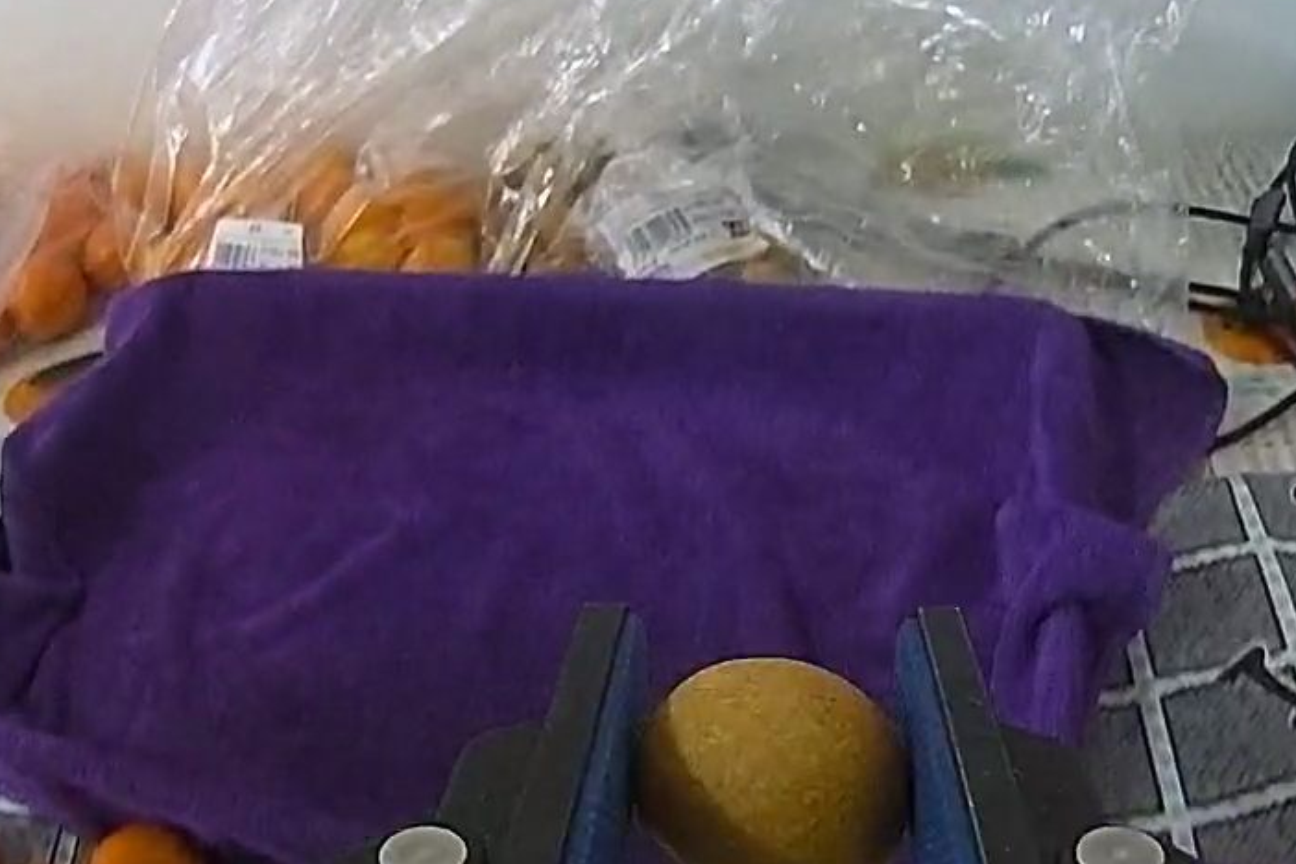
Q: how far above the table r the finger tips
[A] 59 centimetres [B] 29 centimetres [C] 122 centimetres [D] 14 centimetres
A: D
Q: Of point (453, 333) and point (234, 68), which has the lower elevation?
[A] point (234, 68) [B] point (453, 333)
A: B
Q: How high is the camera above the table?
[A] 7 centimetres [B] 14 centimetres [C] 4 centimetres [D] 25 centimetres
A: D
